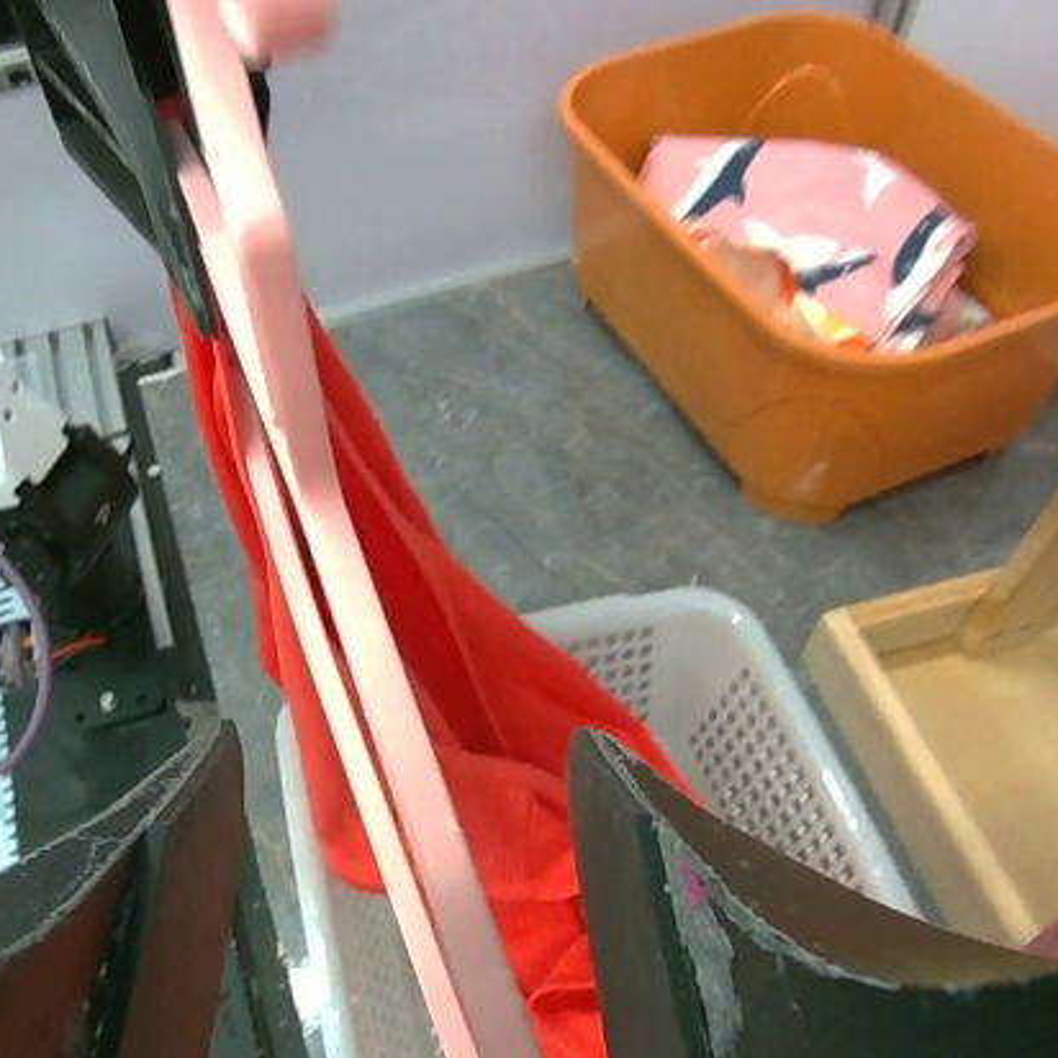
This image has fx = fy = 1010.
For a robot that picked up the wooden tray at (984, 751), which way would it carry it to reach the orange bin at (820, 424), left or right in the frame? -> Left
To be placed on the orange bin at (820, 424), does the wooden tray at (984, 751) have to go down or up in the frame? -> Up
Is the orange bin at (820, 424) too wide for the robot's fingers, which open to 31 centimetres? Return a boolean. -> True
